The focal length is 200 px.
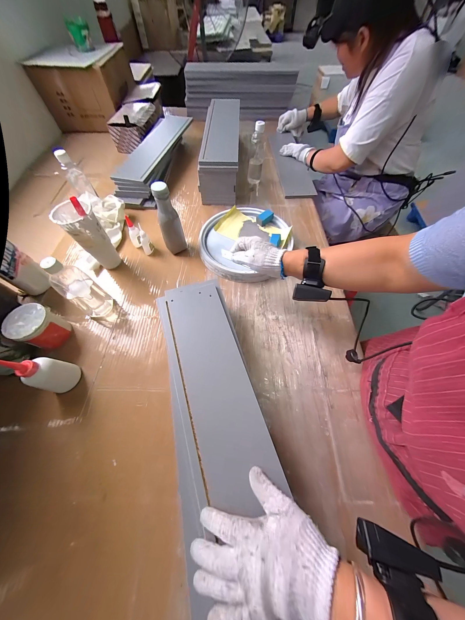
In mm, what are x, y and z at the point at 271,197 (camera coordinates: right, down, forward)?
(165, -482, 849)

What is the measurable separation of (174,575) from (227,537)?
0.587 ft

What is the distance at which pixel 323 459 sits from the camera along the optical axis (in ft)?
1.273

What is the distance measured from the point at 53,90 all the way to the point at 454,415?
1775mm

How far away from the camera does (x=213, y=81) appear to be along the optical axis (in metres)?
1.089

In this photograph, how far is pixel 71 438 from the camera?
398 millimetres

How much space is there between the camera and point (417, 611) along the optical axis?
0.181m

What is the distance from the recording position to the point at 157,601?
0.958ft

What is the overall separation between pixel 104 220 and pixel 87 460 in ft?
2.257

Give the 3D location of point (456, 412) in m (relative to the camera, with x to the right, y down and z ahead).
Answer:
(0.193, 0.088, 0.171)

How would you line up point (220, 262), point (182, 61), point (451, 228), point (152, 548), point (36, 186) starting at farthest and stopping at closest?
point (182, 61) → point (36, 186) → point (220, 262) → point (152, 548) → point (451, 228)

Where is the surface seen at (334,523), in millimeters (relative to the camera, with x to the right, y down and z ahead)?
(174, 364, 339)

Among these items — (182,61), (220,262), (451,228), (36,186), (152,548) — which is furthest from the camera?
(182,61)

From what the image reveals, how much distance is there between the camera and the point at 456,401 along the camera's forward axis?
17.1 centimetres

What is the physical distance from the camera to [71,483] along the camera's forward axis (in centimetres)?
37.0

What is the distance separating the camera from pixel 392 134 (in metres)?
0.694

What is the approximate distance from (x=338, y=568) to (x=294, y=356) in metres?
0.318

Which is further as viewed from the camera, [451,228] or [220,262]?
[220,262]

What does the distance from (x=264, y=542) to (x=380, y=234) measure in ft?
4.071

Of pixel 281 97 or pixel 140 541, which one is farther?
pixel 281 97

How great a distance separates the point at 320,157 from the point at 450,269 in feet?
2.779

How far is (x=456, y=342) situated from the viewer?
17.8 cm

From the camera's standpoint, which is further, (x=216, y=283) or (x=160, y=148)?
(x=160, y=148)
